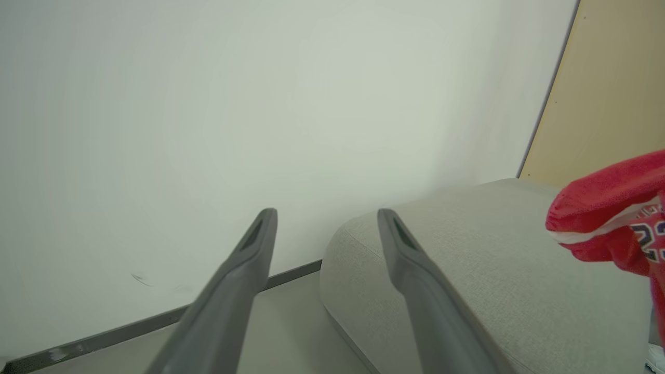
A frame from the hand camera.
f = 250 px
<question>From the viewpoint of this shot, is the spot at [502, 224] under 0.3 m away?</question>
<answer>Nope.</answer>
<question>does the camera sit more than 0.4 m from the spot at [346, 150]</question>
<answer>Yep.</answer>
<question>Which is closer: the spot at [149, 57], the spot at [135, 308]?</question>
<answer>The spot at [149, 57].</answer>
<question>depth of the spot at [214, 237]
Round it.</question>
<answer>Around 0.71 m.</answer>
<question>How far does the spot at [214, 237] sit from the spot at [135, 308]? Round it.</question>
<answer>Around 0.27 m.</answer>
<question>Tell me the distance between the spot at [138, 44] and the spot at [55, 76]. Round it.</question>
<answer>Around 0.15 m.</answer>
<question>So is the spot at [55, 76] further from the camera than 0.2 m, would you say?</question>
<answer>Yep.</answer>
